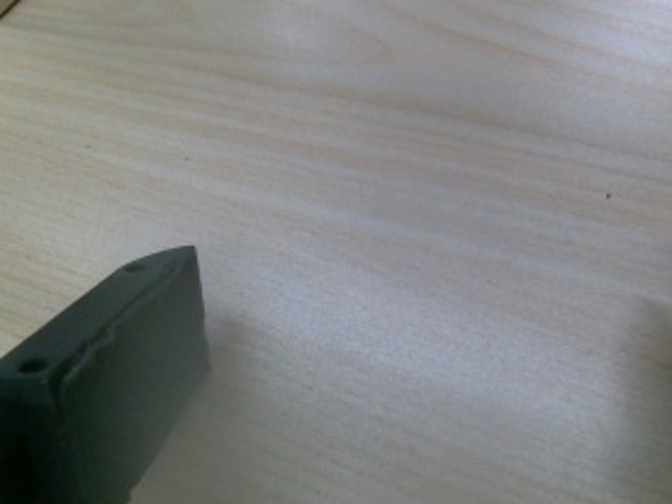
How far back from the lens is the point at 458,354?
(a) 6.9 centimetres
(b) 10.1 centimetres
(b) 10.1 centimetres
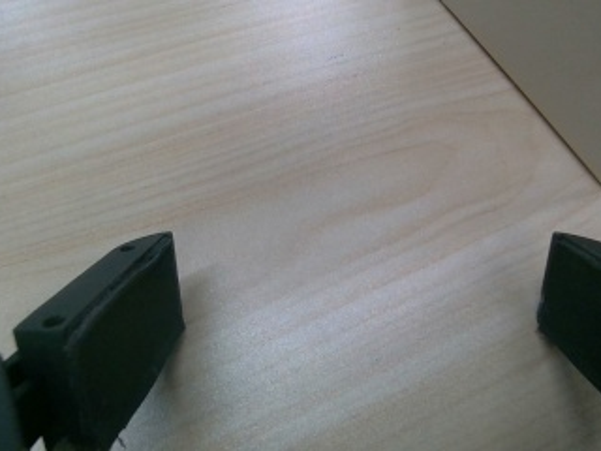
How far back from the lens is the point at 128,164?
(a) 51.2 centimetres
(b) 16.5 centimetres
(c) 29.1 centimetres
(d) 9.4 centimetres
(b) 16.5 centimetres
